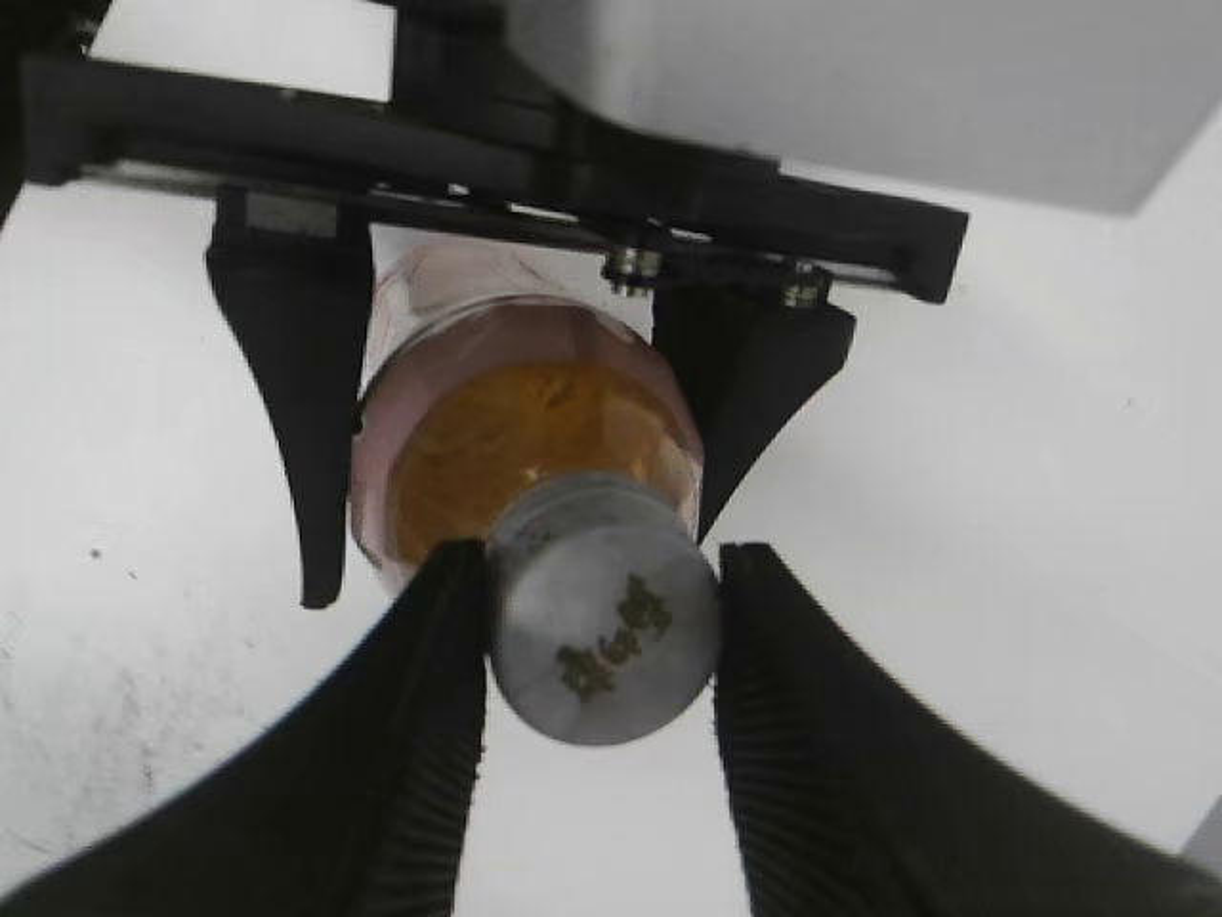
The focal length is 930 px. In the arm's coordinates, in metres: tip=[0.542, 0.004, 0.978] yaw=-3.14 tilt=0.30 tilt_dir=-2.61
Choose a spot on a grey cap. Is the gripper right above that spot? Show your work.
Grey cap: at (608, 612)
Spot straight below the gripper: (606, 619)
Offset right in the picture ≈ -0.004 m
Offset up in the picture ≈ 0.008 m
Picture right, in the arm's axes = (cos(yaw), sin(yaw)) = (cos(-3.14), sin(-3.14)) = (-1.000, -0.002)
Picture up, in the arm's axes = (-sin(yaw), cos(yaw)) = (0.002, -1.000)
Move = offset right * picture right + offset up * picture up = -0.004 * (-1.000, -0.002) + 0.008 * (0.002, -1.000) = (0.004, -0.008) m
Goal = tip + move = (0.542, 0.004) + (0.004, -0.008) = (0.546, -0.004) m
Length of the move = sqrt(0.004^2 + (-0.008)^2) = 0.009 m
Lined up (within 0.02 m)? 0.009 < 0.02, so yes
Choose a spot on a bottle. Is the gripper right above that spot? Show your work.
Bottle: at (527, 428)
Spot straight below the gripper: (606, 619)
Offset right in the picture ≈ -0.006 m
Offset up in the picture ≈ 0.020 m
Picture right, in the arm's axes = (cos(yaw), sin(yaw)) = (cos(-3.14), sin(-3.14)) = (-1.000, -0.002)
Picture up, in the arm's axes = (-sin(yaw), cos(yaw)) = (0.002, -1.000)
Move = offset right * picture right + offset up * picture up = -0.006 * (-1.000, -0.002) + 0.020 * (0.002, -1.000) = (0.006, -0.020) m
Goal = tip + move = (0.542, 0.004) + (0.006, -0.020) = (0.548, -0.016) m
Length of the move = sqrt(0.006^2 + (-0.020)^2) = 0.021 m
Lined up (within 0.02 m)? 0.021 >= 0.02, so no
